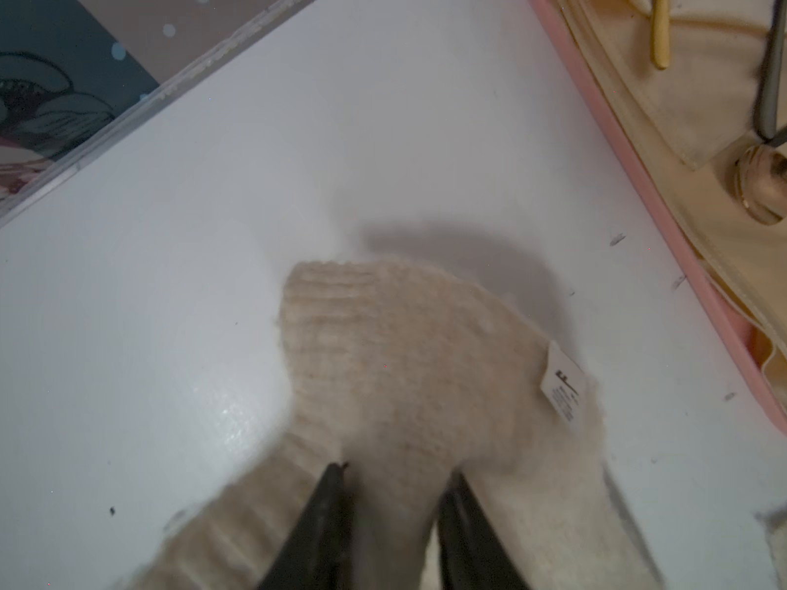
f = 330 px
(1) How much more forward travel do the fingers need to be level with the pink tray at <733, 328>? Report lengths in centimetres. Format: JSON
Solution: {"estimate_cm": 7.9}
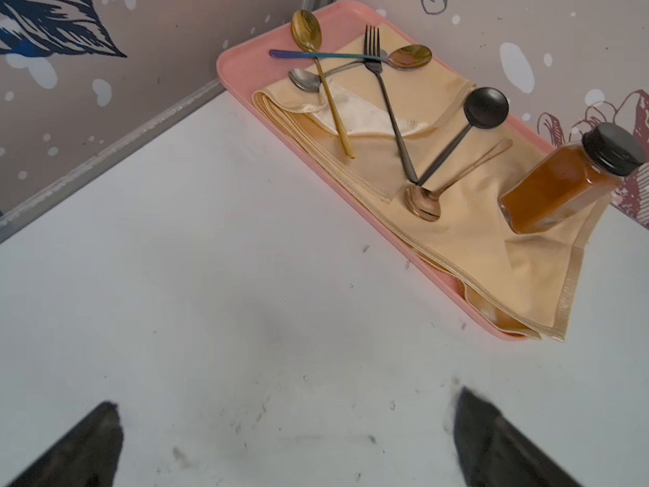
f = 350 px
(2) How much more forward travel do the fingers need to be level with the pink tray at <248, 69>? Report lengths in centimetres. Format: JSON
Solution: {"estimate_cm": 34.1}
